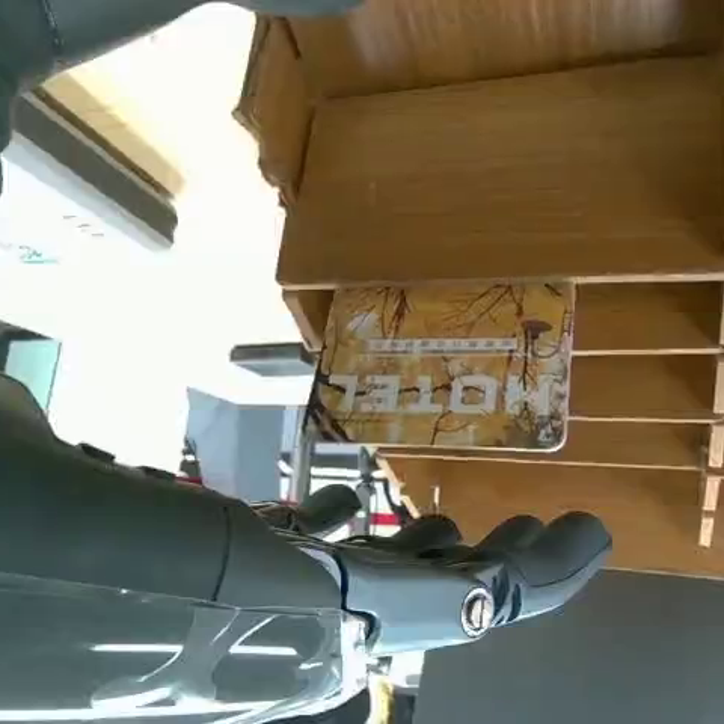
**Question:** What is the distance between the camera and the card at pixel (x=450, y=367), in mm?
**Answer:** Somewhere near 132 millimeters.

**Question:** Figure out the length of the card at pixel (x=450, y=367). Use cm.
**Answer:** Best guess, 5.2 centimeters.

